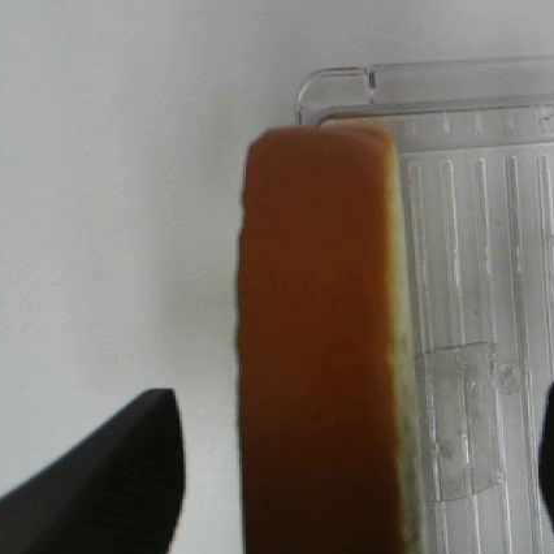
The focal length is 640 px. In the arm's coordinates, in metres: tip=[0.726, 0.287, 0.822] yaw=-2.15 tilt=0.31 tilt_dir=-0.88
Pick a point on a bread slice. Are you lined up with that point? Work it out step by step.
Bread slice: at (317, 371)
Going straight down, the gripper lands at: (359, 431)
Error right in the picture ≈ -0.011 m
Error up in the picture ≈ 0.022 m
Picture right, in the arm's axes = (cos(yaw), sin(yaw)) = (cos(-2.15), sin(-2.15)) = (-0.547, -0.837)
Picture up, in the arm's axes = (-sin(yaw), cos(yaw)) = (0.837, -0.547)
Move = error right × picture right + error up × picture up = -0.011 × (-0.547, -0.837) + 0.022 × (0.837, -0.547) = (0.024, -0.003) m
New position = tip + move = (0.726, 0.287) + (0.024, -0.003) = (0.750, 0.284) m
Distance to move = √(0.024² + (-0.003)²) = 0.024 m
Lined up (within 0.02 m)? 0.024 ≥ 0.02, so no
